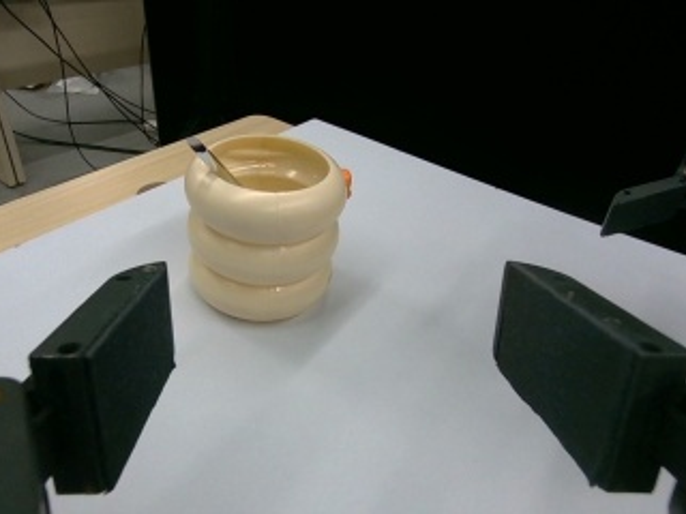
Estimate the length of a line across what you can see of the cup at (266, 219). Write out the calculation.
Actual size ≈ 12.7 cm
Edge pixels: (266, 135), (266, 320)
Size in pixels = 320 - 135 = 185 px
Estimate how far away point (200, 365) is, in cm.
28.4
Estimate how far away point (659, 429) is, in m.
0.067
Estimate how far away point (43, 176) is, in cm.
160.9
